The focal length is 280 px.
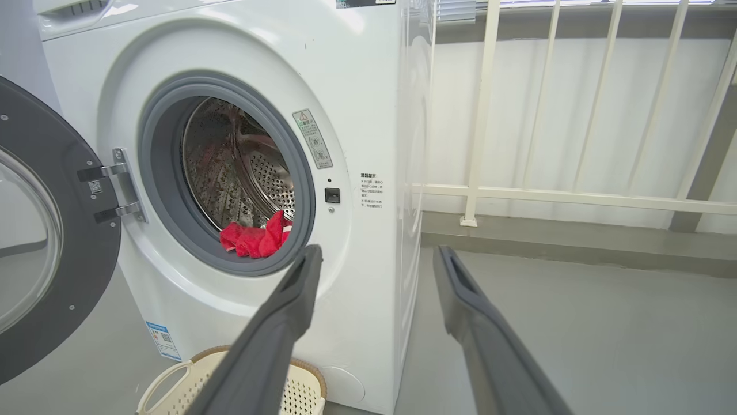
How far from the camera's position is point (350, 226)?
403 millimetres

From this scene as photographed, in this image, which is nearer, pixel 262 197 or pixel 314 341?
pixel 314 341

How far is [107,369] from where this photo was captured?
64.5cm

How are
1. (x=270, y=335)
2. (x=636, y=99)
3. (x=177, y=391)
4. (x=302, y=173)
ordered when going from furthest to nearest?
(x=636, y=99)
(x=177, y=391)
(x=302, y=173)
(x=270, y=335)

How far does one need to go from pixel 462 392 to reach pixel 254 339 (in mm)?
660

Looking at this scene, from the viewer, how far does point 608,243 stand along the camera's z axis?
99.1cm

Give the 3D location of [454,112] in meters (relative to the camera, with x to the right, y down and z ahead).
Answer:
(0.334, -0.353, 1.065)

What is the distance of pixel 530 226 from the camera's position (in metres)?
1.128

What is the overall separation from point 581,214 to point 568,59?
1.976 ft

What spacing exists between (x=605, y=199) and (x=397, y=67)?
1104 mm

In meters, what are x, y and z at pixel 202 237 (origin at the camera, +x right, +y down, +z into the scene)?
(-0.311, 0.061, 0.534)

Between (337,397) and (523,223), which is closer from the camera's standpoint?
(337,397)

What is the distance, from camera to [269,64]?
349 millimetres

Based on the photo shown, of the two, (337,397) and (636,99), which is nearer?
(337,397)

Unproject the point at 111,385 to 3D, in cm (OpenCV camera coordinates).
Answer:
(-57.8, 41.1, 60.6)

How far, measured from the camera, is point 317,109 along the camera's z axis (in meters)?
0.354

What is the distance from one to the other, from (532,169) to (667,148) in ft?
1.507

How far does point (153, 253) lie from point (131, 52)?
0.351 metres

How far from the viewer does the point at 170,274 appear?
1.750 ft

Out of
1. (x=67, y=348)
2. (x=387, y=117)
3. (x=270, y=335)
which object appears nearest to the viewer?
(x=270, y=335)

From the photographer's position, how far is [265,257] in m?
0.521

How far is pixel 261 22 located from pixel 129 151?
1.105ft

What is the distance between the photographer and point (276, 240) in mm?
500
